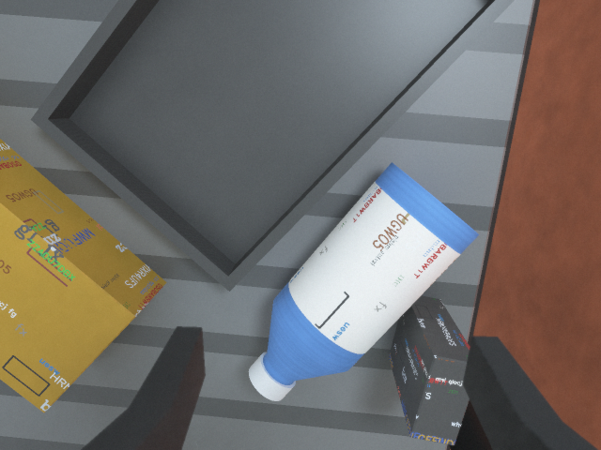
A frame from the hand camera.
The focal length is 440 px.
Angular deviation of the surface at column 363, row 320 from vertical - 77°
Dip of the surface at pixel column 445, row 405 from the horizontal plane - 0°
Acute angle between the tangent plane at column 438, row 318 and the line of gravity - 0°
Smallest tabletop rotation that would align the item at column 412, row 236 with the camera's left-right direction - 51°
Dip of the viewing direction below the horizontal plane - 75°
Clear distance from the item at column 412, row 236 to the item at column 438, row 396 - 0.8 cm
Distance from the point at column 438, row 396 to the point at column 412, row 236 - 8.7 cm
